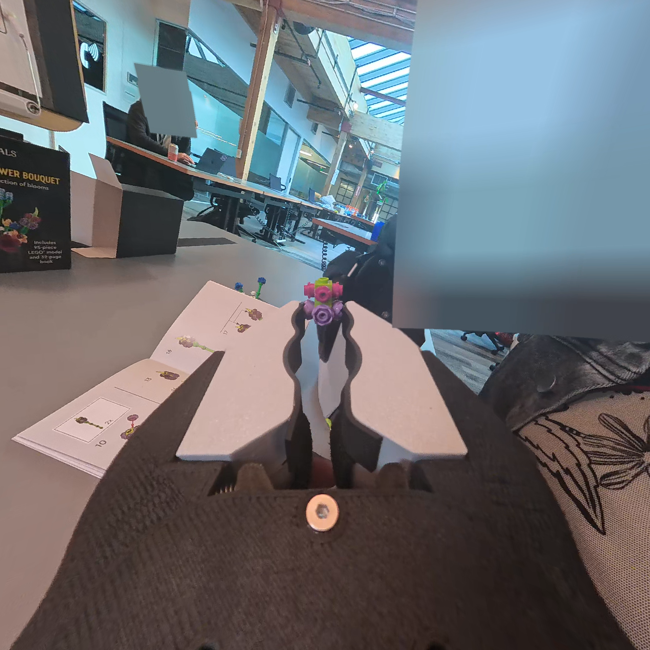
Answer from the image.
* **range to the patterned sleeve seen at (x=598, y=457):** 17.7 cm
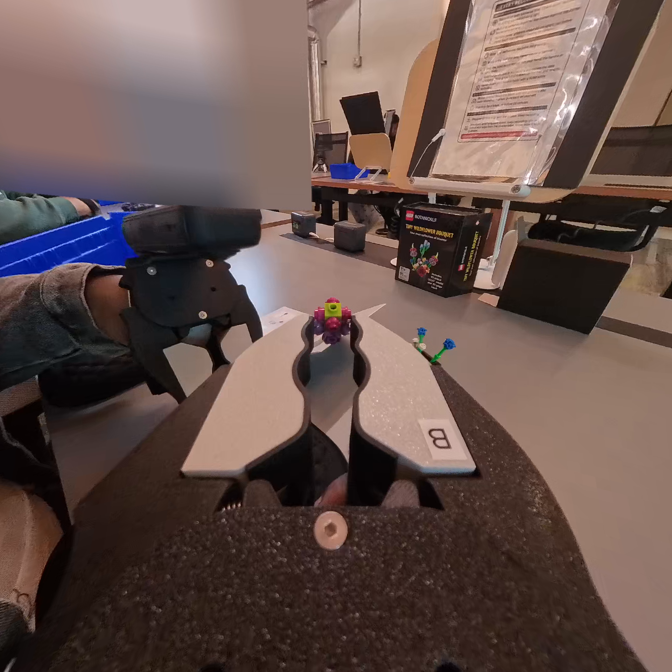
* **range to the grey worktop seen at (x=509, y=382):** 31.1 cm
